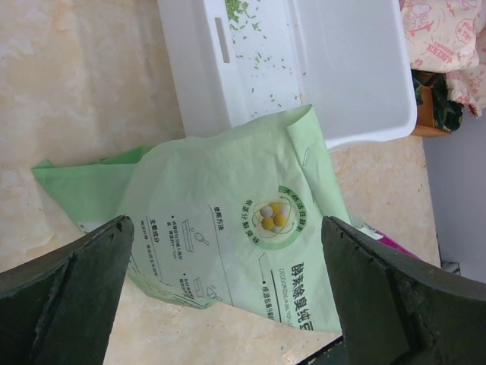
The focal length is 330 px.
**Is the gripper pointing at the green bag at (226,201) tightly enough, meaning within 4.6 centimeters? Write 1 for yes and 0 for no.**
0

